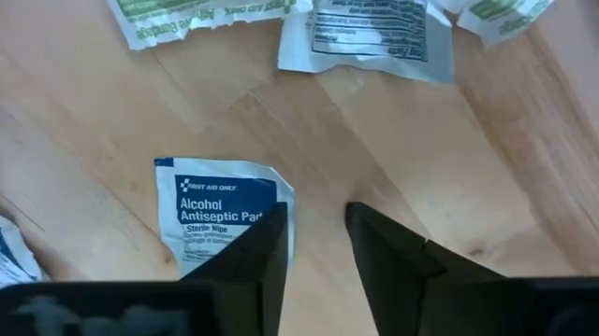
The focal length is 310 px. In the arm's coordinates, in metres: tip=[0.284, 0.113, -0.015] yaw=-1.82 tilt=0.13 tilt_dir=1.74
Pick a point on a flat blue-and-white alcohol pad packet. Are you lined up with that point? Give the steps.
Flat blue-and-white alcohol pad packet: at (226, 214)
Where the gripper would land: (325, 205)
Offset right in the picture ~ -0.038 m
Offset up in the picture ~ -0.001 m
Picture right, in the arm's axes = (cos(yaw), sin(yaw)) = (cos(-1.82), sin(-1.82)) = (-0.247, -0.969)
Picture up, in the arm's axes = (-sin(yaw), cos(yaw)) = (0.969, -0.247)
Move = offset right * picture right + offset up * picture up = -0.038 * (-0.247, -0.969) + (-0.001) * (0.969, -0.247) = (0.008, 0.037) m
New position = tip + move = (0.284, 0.113) + (0.008, 0.037) = (0.292, 0.150) m
Distance to move = sqrt(0.008**2 + 0.037**2) = 0.038 m
Lined up (within 0.02 m)? 0.038 >= 0.02, so no
